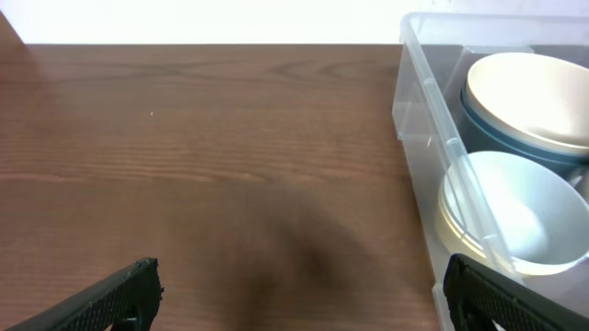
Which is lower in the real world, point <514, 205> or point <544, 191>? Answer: Point <514, 205>
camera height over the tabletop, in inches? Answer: 11.4 inches
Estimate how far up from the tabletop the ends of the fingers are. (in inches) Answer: 7.7 inches
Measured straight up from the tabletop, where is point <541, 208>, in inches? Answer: 1.8 inches
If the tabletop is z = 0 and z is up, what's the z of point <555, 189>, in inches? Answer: 2.6 inches
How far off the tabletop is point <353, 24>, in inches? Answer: 1.4 inches
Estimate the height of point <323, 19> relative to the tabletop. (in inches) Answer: 1.7 inches
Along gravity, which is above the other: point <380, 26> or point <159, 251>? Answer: Point <380, 26>
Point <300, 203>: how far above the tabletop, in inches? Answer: 0.0 inches
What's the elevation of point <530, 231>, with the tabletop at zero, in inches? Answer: 1.3 inches
